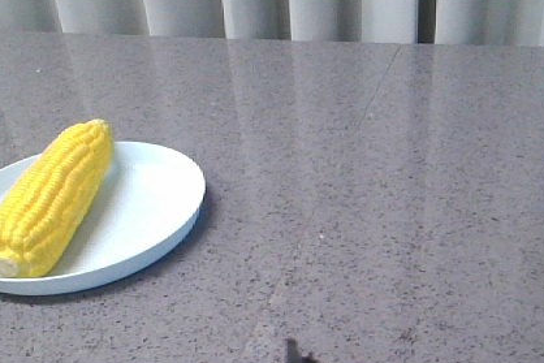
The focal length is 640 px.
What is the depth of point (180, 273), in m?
0.413
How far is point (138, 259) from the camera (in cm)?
40.4
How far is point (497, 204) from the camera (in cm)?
45.2
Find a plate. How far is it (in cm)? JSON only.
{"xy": [143, 212], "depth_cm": 47.2}
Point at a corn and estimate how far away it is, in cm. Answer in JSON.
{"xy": [25, 236], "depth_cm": 39.2}
